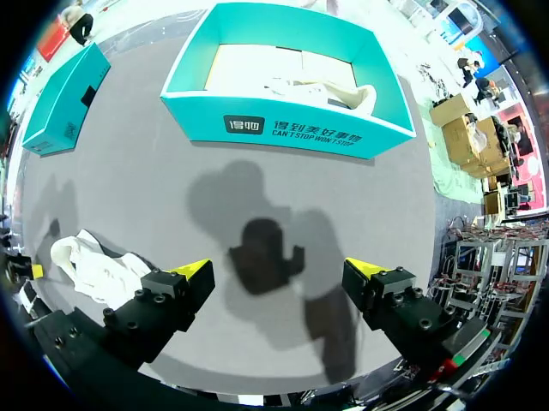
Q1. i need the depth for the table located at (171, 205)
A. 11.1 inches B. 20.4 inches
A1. A. 11.1 inches

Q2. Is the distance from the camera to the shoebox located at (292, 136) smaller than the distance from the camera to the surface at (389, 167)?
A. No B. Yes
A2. B. Yes

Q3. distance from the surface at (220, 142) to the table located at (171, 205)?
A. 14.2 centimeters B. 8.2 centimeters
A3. A. 14.2 centimeters

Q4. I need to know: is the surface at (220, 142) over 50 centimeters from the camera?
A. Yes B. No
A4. B. No

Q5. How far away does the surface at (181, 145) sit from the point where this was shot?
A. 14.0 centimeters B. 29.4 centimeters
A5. B. 29.4 centimeters

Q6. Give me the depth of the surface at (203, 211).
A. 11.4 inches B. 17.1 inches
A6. A. 11.4 inches

